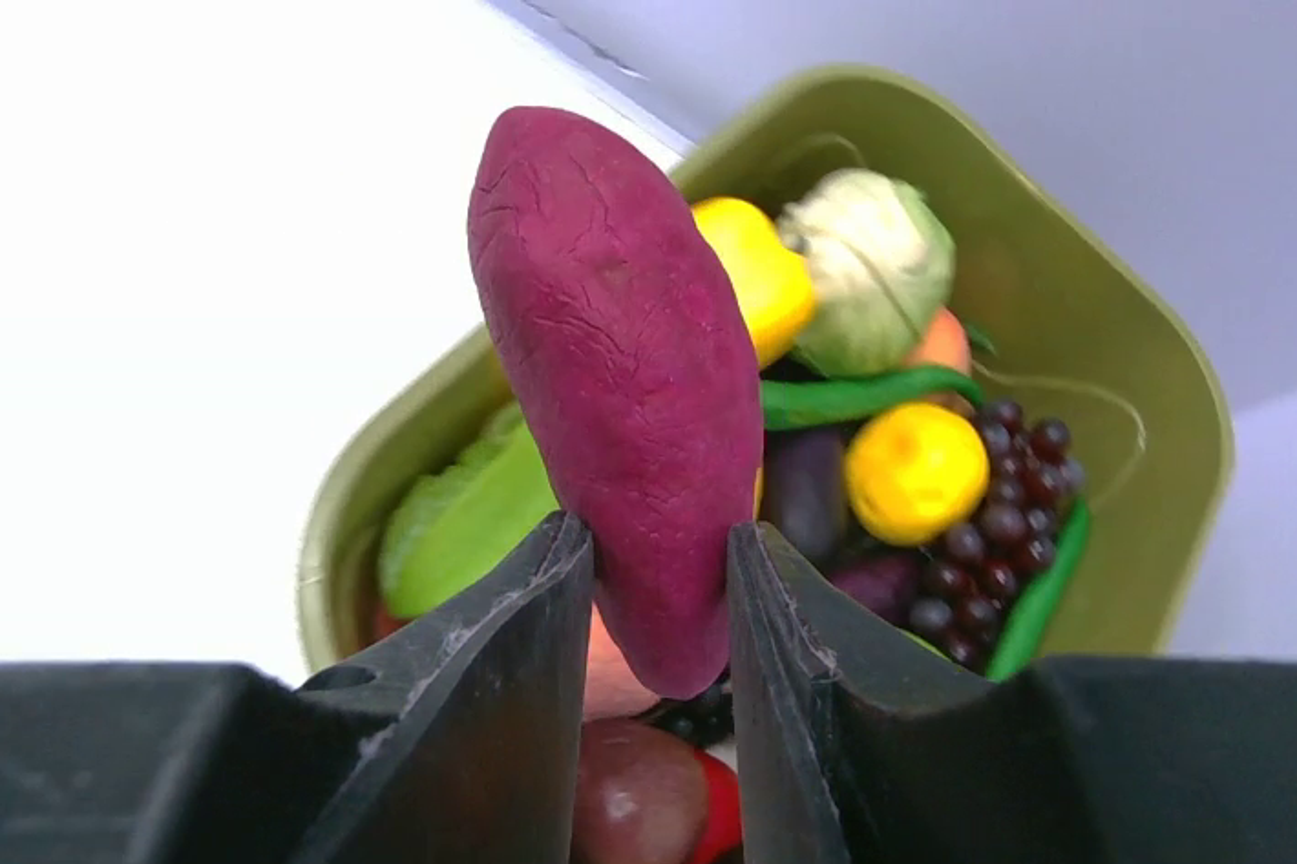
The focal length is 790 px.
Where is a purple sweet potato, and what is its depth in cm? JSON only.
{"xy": [620, 329], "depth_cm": 12.2}
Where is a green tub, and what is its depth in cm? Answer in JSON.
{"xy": [1148, 402], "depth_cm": 40.3}
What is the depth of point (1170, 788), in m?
0.030
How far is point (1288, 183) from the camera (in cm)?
40.6
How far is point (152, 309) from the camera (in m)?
0.397
